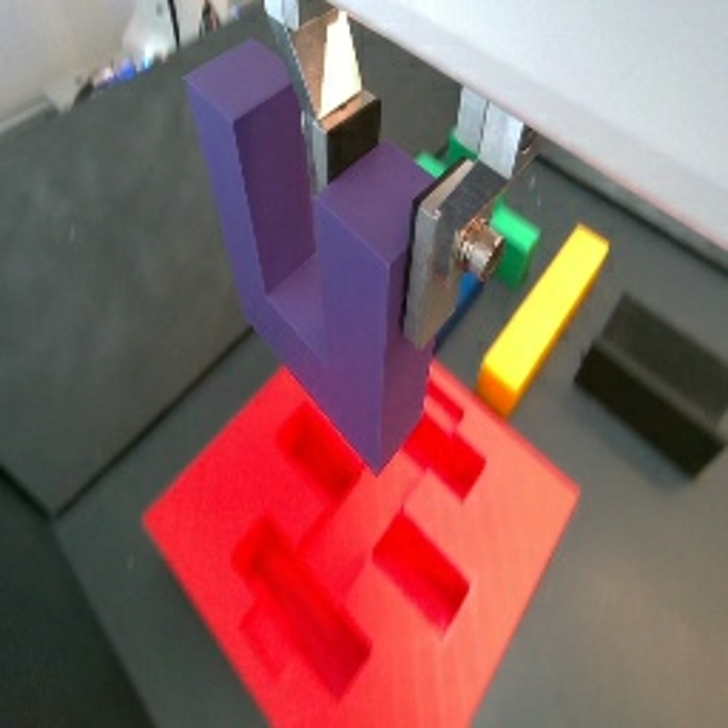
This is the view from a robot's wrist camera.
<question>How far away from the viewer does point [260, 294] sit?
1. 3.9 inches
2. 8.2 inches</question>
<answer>2. 8.2 inches</answer>
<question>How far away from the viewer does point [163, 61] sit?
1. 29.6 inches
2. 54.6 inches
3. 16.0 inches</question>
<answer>3. 16.0 inches</answer>
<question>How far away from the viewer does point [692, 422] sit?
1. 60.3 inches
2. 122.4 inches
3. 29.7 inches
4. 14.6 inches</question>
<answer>4. 14.6 inches</answer>
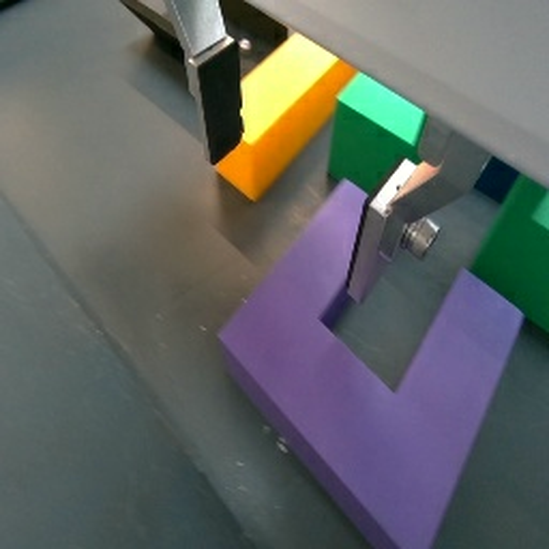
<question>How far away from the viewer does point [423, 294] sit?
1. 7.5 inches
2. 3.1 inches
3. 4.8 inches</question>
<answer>1. 7.5 inches</answer>
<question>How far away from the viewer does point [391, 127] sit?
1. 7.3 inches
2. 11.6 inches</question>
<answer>1. 7.3 inches</answer>
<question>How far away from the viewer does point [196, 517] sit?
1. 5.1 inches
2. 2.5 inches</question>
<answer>1. 5.1 inches</answer>
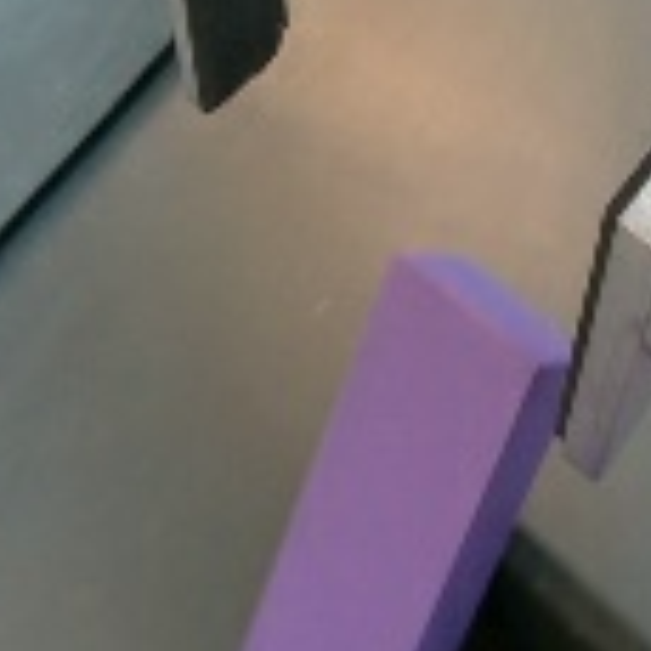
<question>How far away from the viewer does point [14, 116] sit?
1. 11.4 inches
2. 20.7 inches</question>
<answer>1. 11.4 inches</answer>
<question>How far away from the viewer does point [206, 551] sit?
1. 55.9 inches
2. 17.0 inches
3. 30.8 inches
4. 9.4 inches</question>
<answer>4. 9.4 inches</answer>
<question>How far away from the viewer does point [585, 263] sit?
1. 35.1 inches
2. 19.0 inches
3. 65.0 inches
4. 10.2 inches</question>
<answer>4. 10.2 inches</answer>
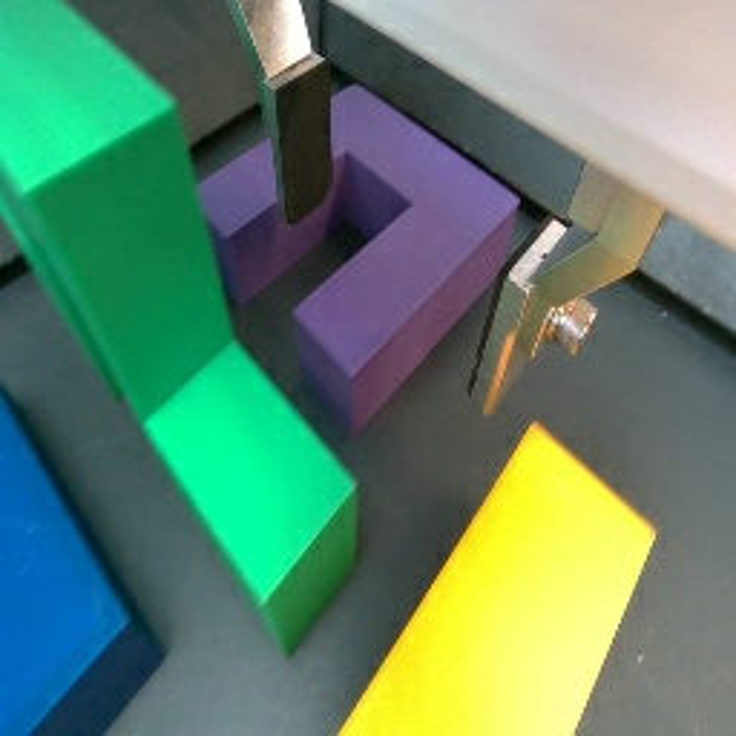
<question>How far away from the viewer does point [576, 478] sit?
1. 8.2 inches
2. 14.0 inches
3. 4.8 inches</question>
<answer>3. 4.8 inches</answer>
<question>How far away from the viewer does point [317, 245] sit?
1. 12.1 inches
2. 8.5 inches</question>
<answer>2. 8.5 inches</answer>
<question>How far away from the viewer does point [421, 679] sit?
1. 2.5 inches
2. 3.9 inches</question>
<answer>2. 3.9 inches</answer>
